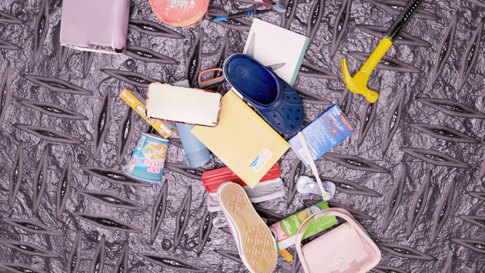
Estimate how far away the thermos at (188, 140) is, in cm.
87.8
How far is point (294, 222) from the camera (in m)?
0.85
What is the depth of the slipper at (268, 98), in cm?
82.5
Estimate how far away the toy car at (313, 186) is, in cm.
90.9
